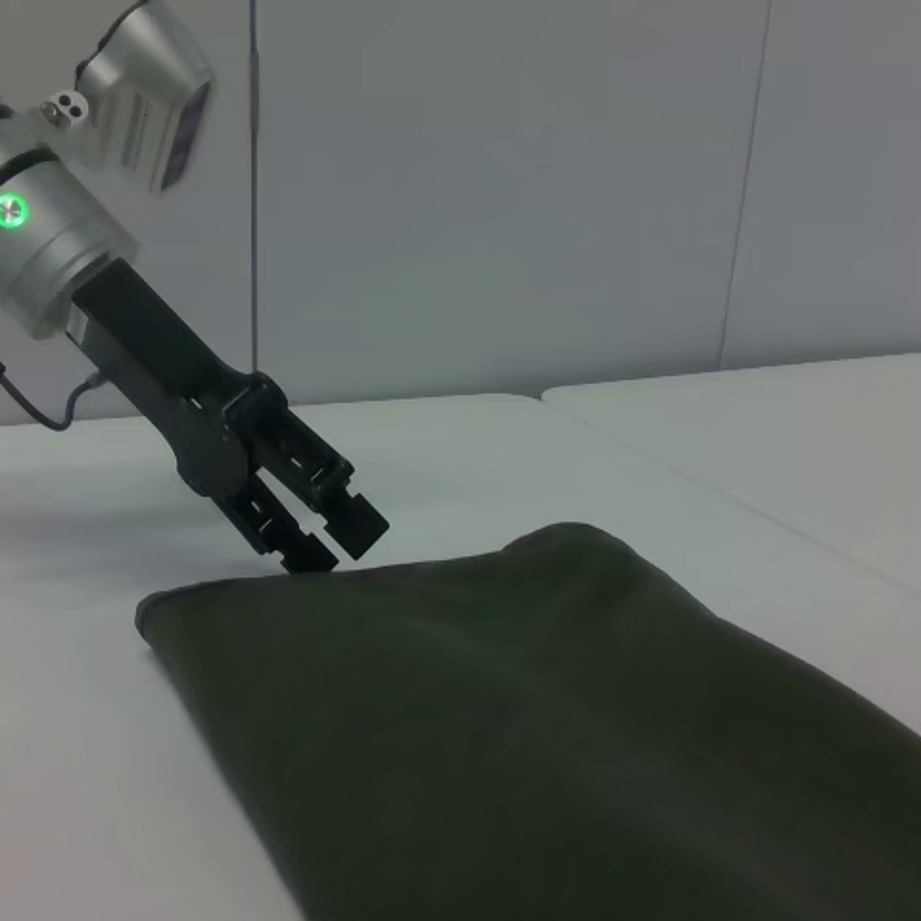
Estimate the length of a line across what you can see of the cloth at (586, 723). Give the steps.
Real size: about 25.1 cm
Endpoints: (196, 723), (895, 723)
Apparent size = 895 - 196 = 699 px
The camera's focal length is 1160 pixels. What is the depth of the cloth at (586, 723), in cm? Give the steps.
Depth = focal length * real size / apparent size = 1160 * 25.1 / 699 = 41.7 cm
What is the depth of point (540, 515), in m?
0.629
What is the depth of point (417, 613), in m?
0.500
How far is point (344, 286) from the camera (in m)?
0.810
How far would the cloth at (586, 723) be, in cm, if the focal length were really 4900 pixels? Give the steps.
Depth = focal length * real size / apparent size = 4900 * 25.1 / 699 = 176.0 cm
